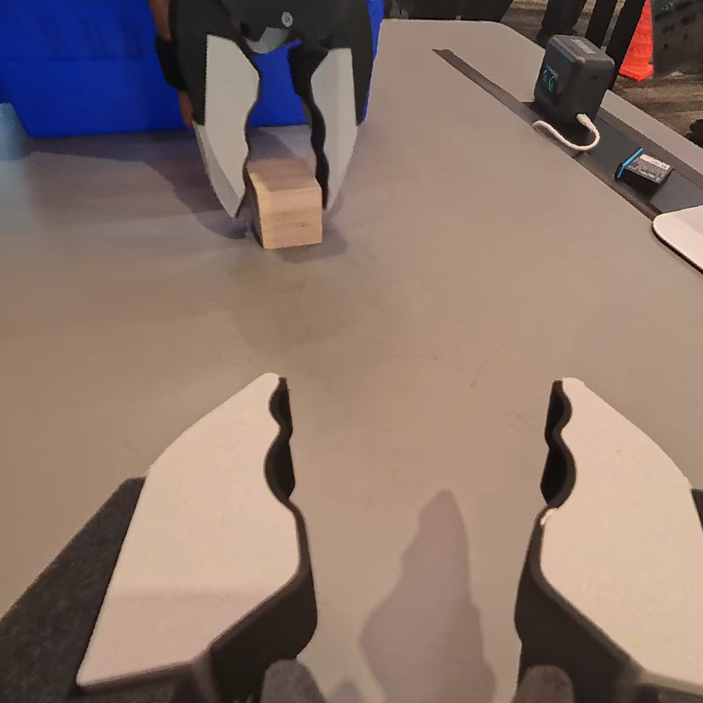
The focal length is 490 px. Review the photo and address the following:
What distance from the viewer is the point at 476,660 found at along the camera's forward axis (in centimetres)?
16.5

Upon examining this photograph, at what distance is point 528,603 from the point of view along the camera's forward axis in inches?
2.66

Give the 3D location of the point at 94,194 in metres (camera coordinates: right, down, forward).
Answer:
(-0.165, -0.099, 0.375)

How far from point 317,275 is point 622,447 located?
253 mm

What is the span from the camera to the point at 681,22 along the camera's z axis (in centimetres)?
226.0

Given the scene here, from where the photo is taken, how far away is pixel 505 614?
6.93 inches

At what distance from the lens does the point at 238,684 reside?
0.209 feet

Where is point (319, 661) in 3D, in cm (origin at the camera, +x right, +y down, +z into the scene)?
(-1.0, 11.2, 16.6)

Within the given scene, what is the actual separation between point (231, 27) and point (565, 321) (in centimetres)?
23.7

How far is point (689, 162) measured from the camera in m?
0.488

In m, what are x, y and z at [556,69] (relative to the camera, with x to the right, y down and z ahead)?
(0.218, -0.285, 0.522)

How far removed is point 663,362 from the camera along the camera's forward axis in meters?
0.279

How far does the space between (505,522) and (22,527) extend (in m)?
0.194

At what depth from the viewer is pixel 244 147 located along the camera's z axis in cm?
30.2

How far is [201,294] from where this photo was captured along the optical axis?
307mm
